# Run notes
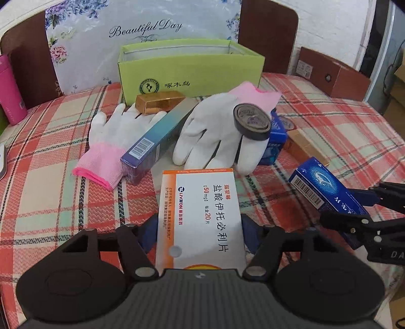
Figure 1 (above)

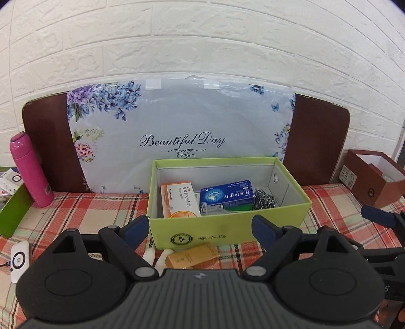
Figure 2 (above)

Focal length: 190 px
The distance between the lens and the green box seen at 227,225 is 283 millimeters.
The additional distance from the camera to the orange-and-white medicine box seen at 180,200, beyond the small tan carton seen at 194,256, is 87 millimeters.
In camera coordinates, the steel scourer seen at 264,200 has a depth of 368 millimeters.
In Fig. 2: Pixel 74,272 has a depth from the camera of 52 millimeters.
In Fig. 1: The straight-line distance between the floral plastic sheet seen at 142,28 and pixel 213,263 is 469 millimeters.
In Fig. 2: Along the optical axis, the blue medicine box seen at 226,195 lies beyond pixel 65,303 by 339 millimeters.
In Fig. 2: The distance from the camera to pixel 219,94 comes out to 334 millimeters.
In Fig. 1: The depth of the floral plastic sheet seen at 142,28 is 327 millimeters.
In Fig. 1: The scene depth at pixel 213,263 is 117 millimeters.
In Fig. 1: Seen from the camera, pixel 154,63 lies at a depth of 266 millimeters.
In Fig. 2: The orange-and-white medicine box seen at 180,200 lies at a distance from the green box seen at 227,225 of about 115 millimeters.
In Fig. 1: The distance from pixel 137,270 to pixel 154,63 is 300 millimeters.
